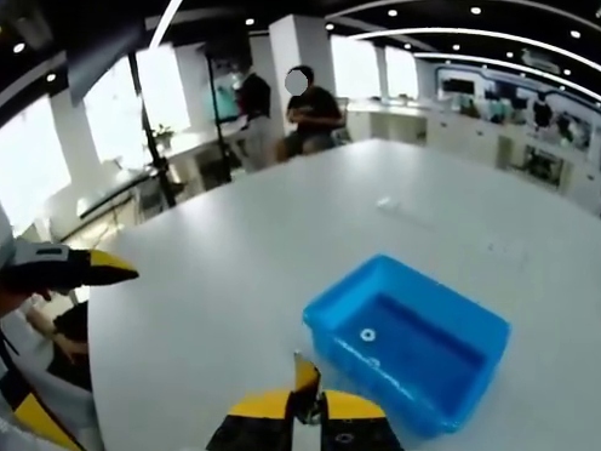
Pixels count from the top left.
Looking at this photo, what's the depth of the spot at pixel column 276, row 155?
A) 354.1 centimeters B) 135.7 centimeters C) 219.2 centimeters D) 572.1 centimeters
C) 219.2 centimeters
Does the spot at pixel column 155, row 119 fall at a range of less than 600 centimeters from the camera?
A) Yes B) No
A) Yes
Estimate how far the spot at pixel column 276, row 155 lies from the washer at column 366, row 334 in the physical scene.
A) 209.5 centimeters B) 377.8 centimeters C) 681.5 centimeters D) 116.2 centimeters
A) 209.5 centimeters
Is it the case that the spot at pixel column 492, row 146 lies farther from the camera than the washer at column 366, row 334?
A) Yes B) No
A) Yes
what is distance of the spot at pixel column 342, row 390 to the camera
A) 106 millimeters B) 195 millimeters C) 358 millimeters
B) 195 millimeters
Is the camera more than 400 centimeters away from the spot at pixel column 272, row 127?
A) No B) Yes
A) No
